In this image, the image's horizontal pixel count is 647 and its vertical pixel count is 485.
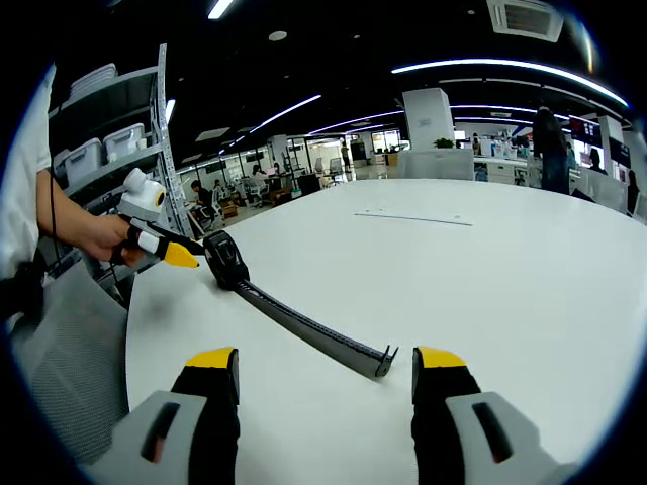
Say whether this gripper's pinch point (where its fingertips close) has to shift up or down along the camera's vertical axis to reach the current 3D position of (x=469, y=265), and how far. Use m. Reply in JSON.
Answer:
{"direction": "up", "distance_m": 0.041}

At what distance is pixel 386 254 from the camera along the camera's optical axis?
12.52 inches

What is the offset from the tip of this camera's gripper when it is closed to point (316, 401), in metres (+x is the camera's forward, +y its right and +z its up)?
(0.004, -0.011, -0.051)

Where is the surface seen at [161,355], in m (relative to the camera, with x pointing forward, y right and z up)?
(0.181, -0.205, -0.131)

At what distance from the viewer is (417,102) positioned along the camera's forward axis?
3866 mm

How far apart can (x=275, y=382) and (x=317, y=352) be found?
0.156 ft

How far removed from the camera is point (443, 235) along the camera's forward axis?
0.336 metres

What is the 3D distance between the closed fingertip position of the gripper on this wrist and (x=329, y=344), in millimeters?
53

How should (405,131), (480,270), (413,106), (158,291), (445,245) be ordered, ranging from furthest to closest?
(405,131)
(413,106)
(158,291)
(445,245)
(480,270)

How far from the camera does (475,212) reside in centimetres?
40.7

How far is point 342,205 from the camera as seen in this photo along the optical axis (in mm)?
665

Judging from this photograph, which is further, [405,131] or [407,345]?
[405,131]

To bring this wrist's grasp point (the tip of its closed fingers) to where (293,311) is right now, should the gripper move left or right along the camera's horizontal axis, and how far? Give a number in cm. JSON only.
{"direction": "left", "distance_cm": 4.0}

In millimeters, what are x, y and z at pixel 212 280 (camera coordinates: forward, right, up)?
(352, -210, -57)

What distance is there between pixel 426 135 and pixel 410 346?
5.315 metres

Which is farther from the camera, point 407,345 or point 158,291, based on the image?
point 158,291

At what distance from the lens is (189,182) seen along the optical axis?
15.571 ft

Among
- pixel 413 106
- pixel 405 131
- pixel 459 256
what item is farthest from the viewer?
pixel 405 131

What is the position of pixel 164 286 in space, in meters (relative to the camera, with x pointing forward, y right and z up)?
(0.364, -0.355, -0.081)

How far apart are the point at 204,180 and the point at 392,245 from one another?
6.038 metres

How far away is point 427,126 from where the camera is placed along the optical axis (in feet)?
13.139

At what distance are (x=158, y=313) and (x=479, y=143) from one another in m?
5.530

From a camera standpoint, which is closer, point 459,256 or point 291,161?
point 459,256

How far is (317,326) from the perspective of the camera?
19.4cm

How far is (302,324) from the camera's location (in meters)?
0.200

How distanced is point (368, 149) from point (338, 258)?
5.522 meters

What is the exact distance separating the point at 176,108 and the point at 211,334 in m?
4.264
